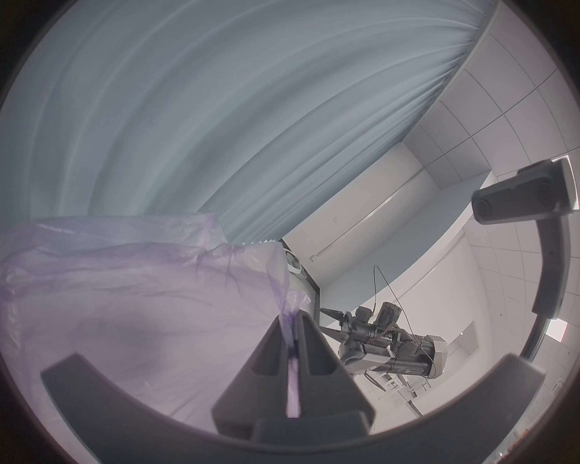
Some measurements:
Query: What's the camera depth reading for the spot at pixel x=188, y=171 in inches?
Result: 16.0 in
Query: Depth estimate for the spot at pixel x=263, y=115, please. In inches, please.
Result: 15.4 in
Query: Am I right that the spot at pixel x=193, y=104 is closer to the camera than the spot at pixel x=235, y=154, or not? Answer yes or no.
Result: yes
